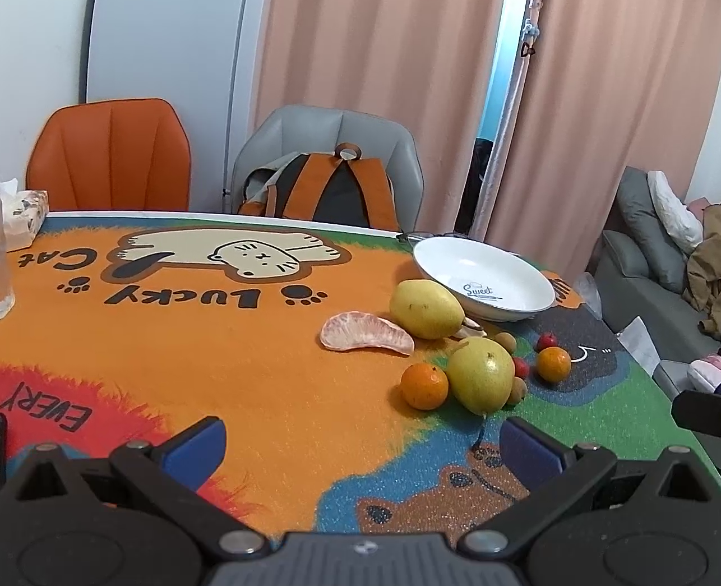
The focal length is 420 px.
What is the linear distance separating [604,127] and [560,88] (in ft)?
1.136

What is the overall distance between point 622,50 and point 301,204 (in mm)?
1820

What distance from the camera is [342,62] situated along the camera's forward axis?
1479 mm

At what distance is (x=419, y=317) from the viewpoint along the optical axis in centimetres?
42.1

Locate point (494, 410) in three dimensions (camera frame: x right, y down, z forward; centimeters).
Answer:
(11.5, 10.0, 33.6)

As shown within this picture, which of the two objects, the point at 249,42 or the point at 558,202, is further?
the point at 558,202

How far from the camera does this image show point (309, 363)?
38.4 cm

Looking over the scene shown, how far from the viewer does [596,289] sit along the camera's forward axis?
6.572ft

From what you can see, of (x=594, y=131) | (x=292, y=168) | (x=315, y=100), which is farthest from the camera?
(x=594, y=131)

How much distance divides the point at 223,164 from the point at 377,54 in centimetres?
79.8

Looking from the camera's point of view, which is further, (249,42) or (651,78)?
(651,78)

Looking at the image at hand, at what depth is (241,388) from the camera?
13.38 inches

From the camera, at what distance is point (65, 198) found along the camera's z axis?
2.937 feet

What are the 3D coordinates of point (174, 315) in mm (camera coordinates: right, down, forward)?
(-198, 22, 411)

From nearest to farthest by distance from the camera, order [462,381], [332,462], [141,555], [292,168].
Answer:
[141,555], [332,462], [462,381], [292,168]

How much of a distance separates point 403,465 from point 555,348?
0.227 m

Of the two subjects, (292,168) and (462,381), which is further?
(292,168)

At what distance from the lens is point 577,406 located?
15.32 inches

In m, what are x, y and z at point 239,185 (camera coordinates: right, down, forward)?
(-0.293, -0.262, 0.959)

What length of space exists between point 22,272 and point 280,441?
1.427 feet

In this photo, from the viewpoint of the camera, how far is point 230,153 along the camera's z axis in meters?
1.166

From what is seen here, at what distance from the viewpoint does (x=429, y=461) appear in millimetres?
305

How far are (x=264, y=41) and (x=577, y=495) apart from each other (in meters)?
1.727
